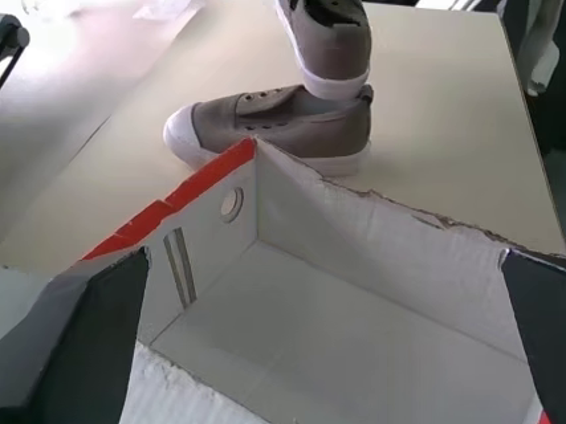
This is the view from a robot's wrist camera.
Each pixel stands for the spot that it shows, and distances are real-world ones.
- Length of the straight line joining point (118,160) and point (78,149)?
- About 39 mm.
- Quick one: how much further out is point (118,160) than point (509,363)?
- About 136 mm.
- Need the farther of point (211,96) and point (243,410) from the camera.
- Point (211,96).
